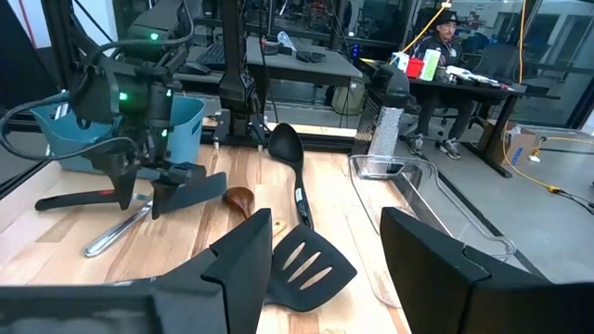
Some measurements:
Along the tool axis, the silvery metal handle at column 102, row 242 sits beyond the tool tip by 11in.
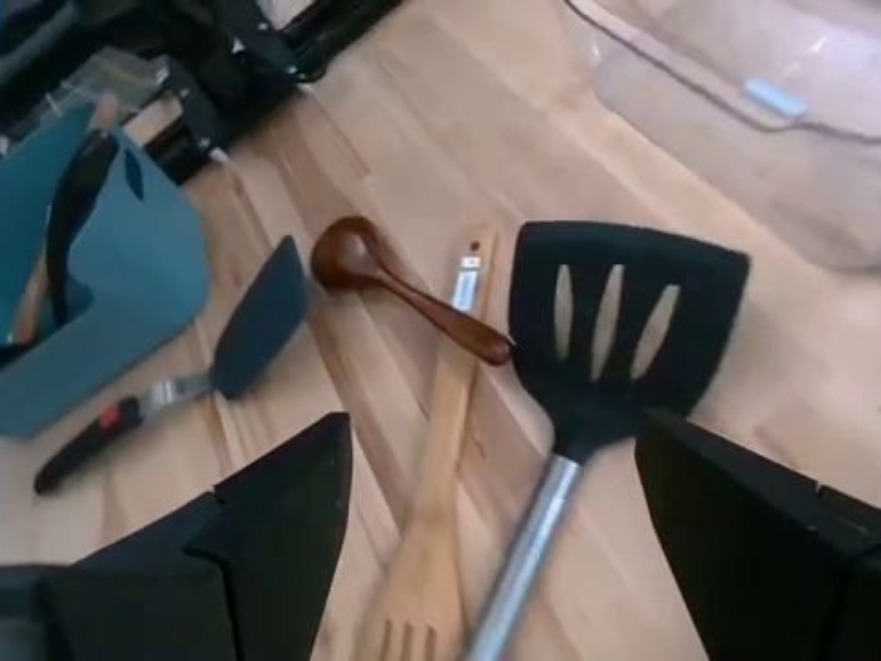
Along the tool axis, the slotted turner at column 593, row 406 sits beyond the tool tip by 7in.
